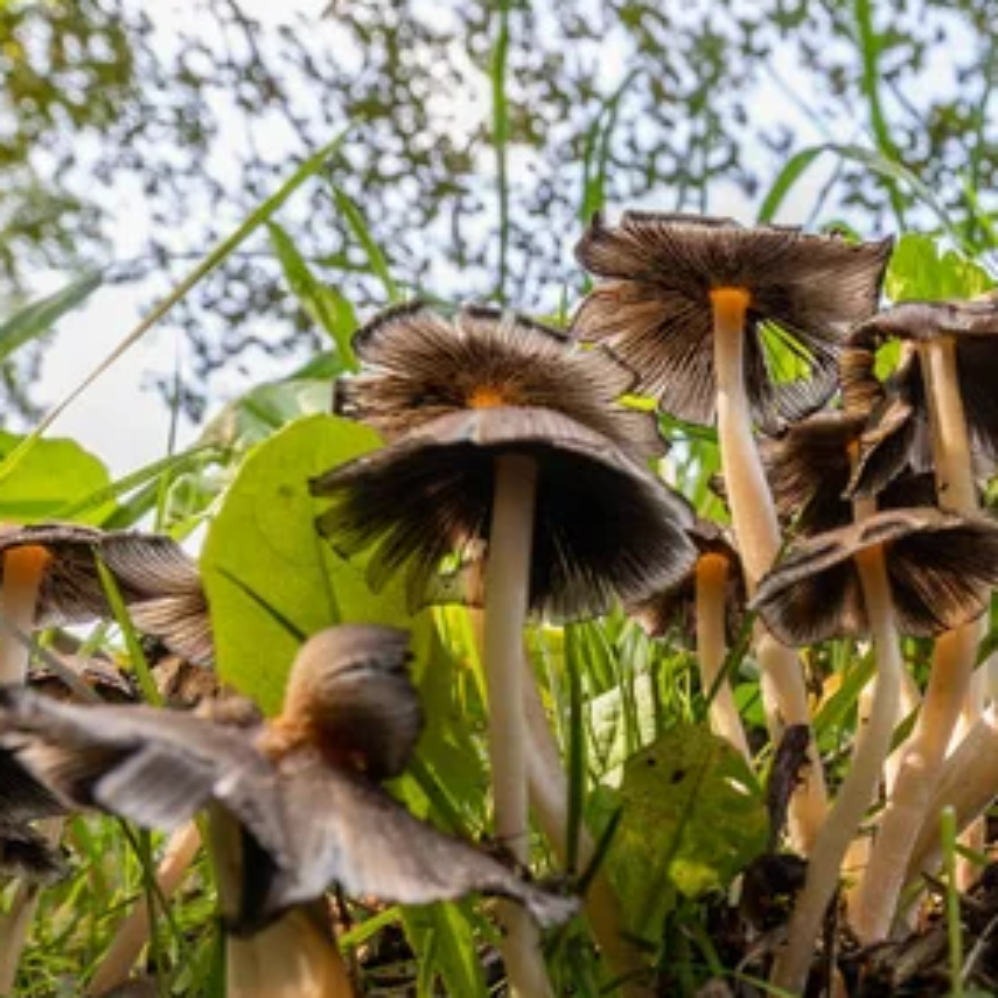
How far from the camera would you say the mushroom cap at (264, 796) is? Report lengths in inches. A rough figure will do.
About 4 inches

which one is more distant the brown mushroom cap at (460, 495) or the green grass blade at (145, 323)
The green grass blade

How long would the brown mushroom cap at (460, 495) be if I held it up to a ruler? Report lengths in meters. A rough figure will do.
About 0.03 meters

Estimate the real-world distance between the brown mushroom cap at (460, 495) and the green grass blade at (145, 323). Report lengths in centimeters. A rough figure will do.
About 6 centimeters

